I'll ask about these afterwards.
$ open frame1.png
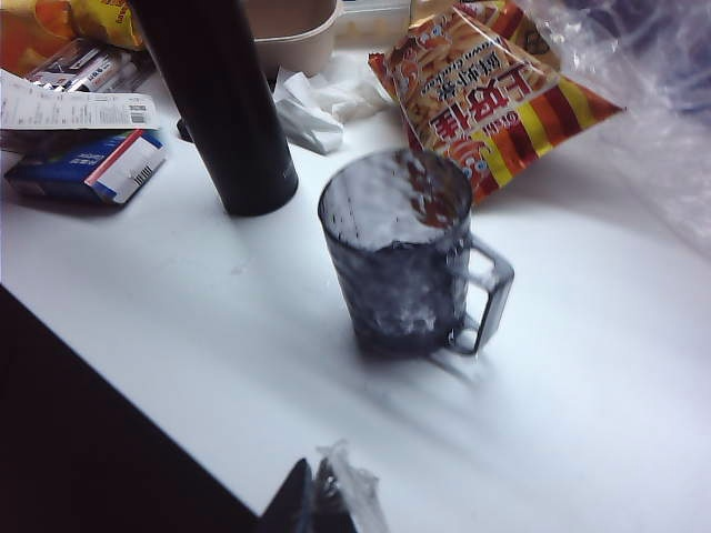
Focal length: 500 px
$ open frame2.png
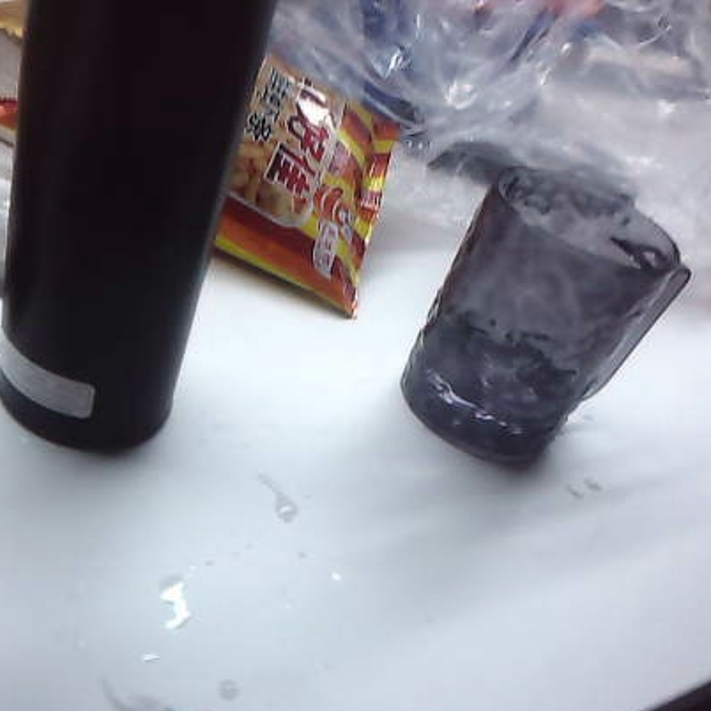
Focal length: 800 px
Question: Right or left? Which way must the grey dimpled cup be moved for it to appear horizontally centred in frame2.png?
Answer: left

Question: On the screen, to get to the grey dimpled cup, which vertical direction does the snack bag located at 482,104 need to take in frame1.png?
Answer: down

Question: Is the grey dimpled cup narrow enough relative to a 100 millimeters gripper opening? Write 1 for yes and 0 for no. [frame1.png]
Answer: 1

